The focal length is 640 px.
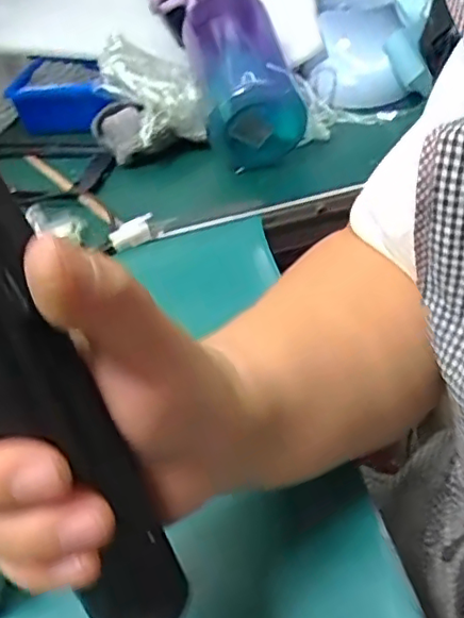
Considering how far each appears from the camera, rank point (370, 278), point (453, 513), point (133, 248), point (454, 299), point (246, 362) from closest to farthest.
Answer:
point (246, 362) < point (454, 299) < point (370, 278) < point (453, 513) < point (133, 248)

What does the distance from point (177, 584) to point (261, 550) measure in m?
0.11

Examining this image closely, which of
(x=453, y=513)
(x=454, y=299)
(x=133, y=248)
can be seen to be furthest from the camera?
(x=133, y=248)

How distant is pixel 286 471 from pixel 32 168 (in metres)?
0.48

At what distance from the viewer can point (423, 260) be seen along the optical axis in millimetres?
283

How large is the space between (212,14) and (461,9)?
0.35 metres

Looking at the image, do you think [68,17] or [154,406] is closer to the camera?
[154,406]

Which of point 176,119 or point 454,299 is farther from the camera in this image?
point 176,119

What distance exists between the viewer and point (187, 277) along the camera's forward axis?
522 millimetres

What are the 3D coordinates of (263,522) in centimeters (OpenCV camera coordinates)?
(1.6, 10.5, 32.2)

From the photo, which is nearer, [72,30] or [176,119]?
[176,119]

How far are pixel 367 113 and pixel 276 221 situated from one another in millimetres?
165

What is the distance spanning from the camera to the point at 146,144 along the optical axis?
1.846 ft

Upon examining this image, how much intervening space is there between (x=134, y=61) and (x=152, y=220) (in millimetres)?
166

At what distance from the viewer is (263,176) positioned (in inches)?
22.08

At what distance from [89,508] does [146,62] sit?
19.33 inches

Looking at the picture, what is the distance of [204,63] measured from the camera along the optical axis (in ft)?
1.94

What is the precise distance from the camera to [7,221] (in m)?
0.18

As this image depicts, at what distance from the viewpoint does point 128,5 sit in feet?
3.07

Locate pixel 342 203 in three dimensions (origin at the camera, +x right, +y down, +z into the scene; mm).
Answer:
(93, -89, 535)

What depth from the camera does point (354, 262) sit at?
335 mm

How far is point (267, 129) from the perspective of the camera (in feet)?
1.76

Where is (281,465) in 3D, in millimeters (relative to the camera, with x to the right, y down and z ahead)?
(21, 64, 268)
